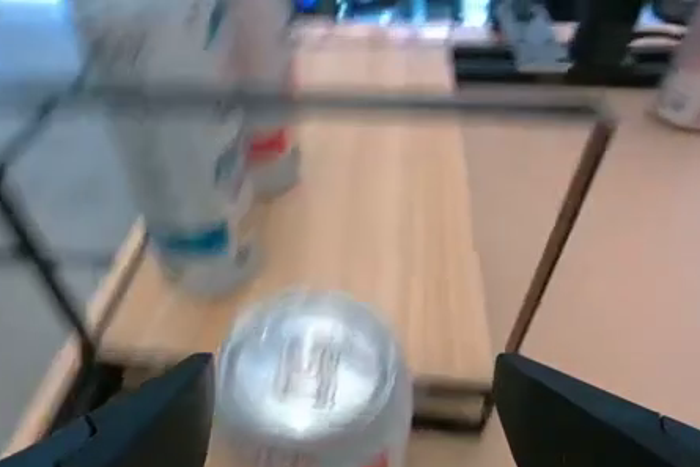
The sideways correction needed to align the end effector with the slim can at [158, 40] is 7 cm to the left.
Ignoring sideways offset, the slim can at [158, 40] is ahead of the fingertips along the gripper's pointing direction by 12 cm.
The gripper-frame vertical offset from the gripper line to the slim can at [158, 40] comes out to 8 cm up.
